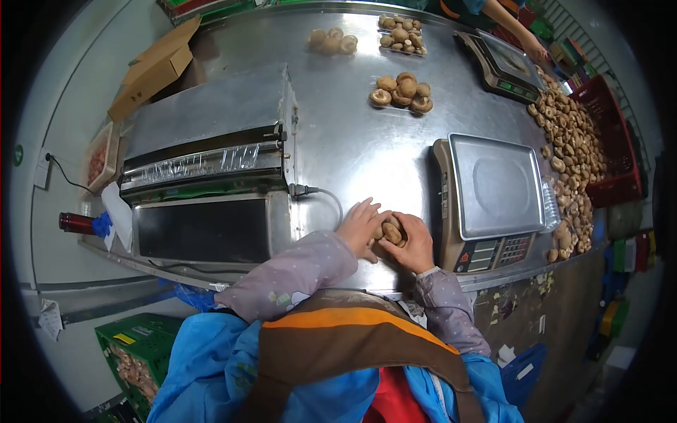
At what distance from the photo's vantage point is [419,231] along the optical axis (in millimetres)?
420

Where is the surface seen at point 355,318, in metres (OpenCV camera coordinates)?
(0.017, 0.125, 0.219)

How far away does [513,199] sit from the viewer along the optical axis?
0.42 metres

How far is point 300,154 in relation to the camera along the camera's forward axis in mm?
538

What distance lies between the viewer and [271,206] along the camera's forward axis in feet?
1.36

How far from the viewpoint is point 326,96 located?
1.828 feet

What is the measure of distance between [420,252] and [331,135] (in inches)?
14.06

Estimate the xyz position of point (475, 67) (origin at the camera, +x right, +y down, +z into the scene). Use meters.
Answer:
(0.531, -0.547, 0.594)

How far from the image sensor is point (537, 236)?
509 millimetres

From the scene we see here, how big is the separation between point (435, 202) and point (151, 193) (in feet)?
2.33

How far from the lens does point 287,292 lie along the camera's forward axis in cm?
27.5

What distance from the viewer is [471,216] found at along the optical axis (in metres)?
0.41

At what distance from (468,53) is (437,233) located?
753 mm

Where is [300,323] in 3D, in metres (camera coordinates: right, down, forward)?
(-0.044, 0.126, 0.208)

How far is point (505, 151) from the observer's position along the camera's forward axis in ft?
1.44

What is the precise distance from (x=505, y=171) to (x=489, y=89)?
41.7 cm

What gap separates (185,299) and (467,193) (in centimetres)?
134.2

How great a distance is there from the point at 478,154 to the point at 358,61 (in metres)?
0.46
